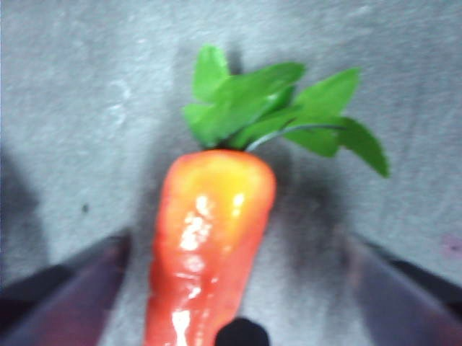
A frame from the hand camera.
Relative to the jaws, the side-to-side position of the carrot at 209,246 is 0.9cm to the left.
